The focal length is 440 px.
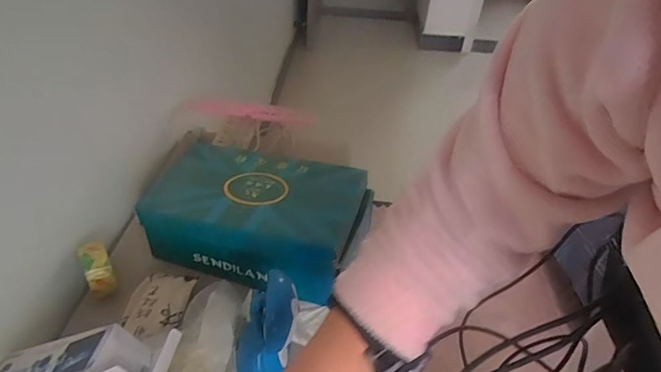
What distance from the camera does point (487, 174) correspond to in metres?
0.303

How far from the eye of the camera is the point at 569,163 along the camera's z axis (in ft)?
0.853

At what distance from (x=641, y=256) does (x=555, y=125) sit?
3.31 inches

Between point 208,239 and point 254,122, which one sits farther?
point 254,122

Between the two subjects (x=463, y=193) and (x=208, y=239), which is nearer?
(x=463, y=193)

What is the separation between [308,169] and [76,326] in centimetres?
43.2

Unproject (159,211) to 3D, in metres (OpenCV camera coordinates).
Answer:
(-0.268, 0.040, 0.686)

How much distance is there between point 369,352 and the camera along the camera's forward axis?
1.237 feet

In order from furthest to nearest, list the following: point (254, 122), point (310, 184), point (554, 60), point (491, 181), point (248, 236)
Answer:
point (254, 122) > point (310, 184) > point (248, 236) > point (491, 181) > point (554, 60)

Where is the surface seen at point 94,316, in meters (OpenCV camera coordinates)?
(-0.363, 0.200, 0.672)

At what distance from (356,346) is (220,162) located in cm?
49.9

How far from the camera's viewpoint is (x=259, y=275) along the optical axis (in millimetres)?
696

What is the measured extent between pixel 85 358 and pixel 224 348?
6.33 inches

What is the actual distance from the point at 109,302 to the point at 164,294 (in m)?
0.116

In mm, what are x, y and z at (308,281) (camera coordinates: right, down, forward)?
(-35, 150, 698)

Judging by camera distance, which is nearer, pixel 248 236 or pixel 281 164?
pixel 248 236

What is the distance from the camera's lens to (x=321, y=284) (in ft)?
2.298

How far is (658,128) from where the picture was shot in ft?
0.694

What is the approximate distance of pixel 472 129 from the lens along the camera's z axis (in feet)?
1.036

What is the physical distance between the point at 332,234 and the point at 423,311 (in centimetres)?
33.0

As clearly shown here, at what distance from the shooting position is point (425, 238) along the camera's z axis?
1.198 feet

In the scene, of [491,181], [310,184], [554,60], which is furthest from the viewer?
[310,184]

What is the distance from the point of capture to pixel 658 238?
230 millimetres
